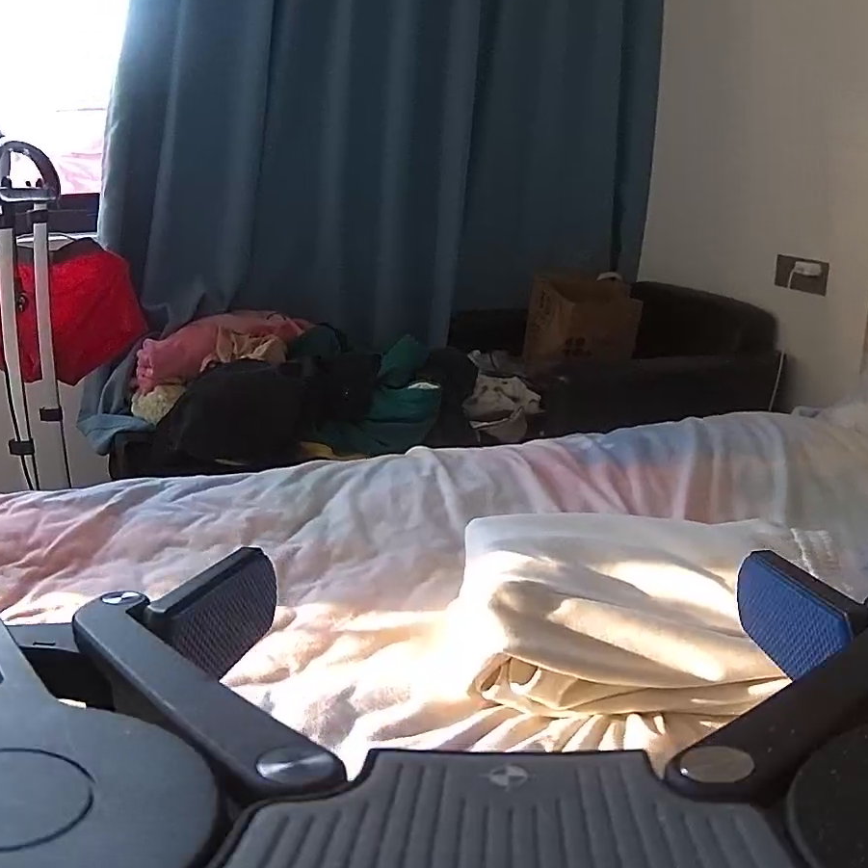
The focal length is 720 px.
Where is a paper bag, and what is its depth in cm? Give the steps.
Location: (581, 318)
Opposite edges: (526, 325), (639, 321)
Size in pixels = sqrt((639 - 526)^2 + (325 - 321)^2) = 113 px
Real size: about 31.6 cm
Depth = focal length * real size / size in pixels = 720 * 31.6 / 113 = 201.3 cm
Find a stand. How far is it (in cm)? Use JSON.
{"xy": [44, 275], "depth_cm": 118.3}
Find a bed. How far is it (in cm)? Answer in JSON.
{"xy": [20, 561], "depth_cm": 57.1}
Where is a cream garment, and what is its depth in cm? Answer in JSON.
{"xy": [619, 613], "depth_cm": 52.2}
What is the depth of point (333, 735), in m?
0.445
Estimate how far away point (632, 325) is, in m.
1.905
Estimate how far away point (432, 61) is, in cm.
175.5
